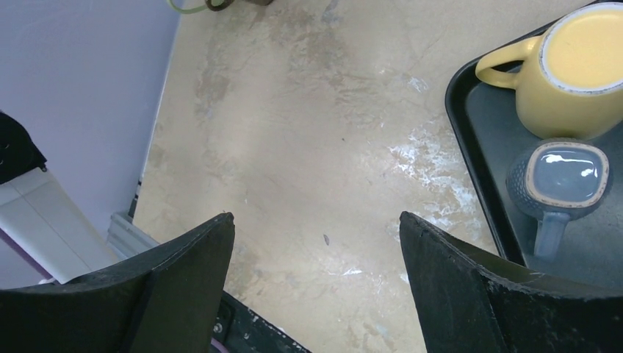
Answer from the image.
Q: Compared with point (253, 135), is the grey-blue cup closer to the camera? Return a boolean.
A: true
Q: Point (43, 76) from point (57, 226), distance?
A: 356mm
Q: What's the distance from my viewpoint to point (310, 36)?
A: 435mm
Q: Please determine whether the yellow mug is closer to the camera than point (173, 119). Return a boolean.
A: true
